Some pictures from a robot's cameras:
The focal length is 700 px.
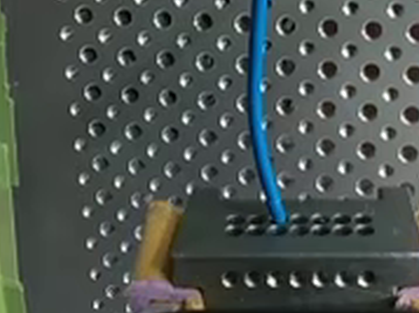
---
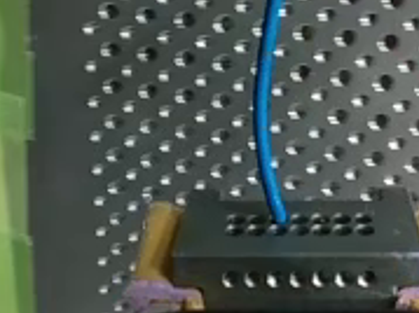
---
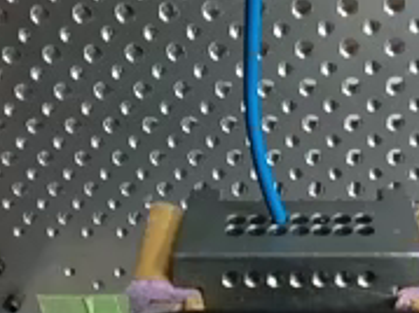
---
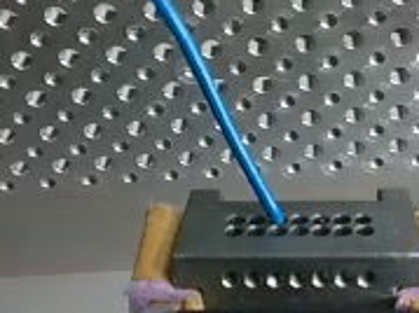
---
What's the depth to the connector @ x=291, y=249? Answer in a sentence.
It's about 4.3 in away.
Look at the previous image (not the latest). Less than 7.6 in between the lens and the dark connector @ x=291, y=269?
yes
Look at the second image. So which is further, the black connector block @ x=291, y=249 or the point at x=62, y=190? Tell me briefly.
Probably the point at x=62, y=190.
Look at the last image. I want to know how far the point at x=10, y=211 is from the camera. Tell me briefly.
Roughly 14.5 in from the viewpoint.
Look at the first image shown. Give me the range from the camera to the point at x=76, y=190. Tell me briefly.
Roughly 15.4 in.
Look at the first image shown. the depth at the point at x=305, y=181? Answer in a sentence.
It's about 13.7 in away.
